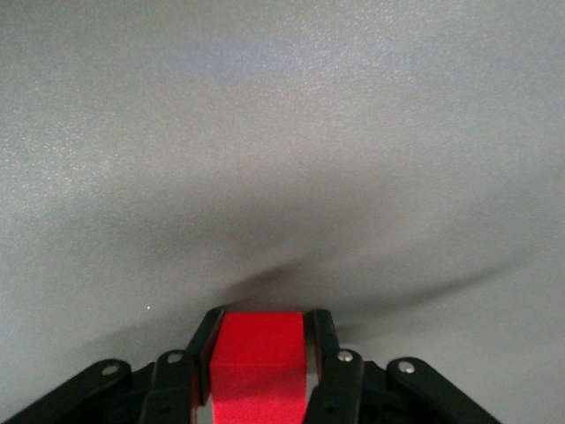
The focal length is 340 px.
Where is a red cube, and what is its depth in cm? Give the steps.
Position in the image: (259, 362)
Edges: (208, 367), (306, 367)
Span in pixels = 306 - 208 = 98 px
Actual span ~ 3.5 cm
Distance = focal length * actual span / span in pixels = 340 * 3.5 / 98 = 12.1 cm
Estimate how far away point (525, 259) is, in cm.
14.4
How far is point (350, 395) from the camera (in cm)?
9.0
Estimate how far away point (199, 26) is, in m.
0.121
